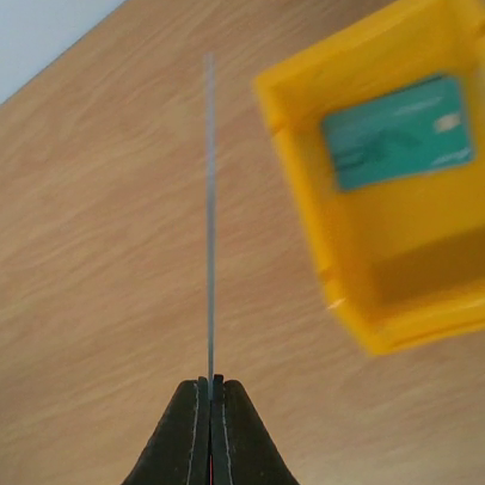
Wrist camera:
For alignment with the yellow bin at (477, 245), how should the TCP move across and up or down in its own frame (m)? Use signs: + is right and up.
(0.164, -0.058)

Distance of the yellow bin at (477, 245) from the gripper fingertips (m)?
0.256

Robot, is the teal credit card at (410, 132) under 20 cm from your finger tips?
no

